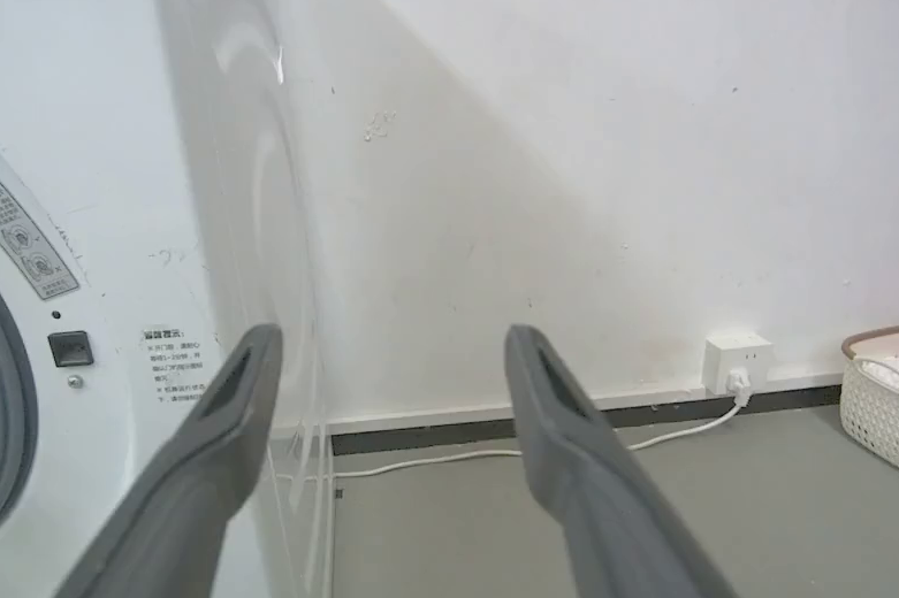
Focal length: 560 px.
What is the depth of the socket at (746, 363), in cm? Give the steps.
Physical size ~ 10.8 cm
Opposite edges: (703, 363), (771, 363)
Size in the image = 771 - 703 = 68 px
Distance = focal length * physical size / size in the image = 560 * 10.8 / 68 = 88.9 cm
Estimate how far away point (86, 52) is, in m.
0.261
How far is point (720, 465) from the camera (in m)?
0.872
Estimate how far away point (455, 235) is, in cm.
85.6
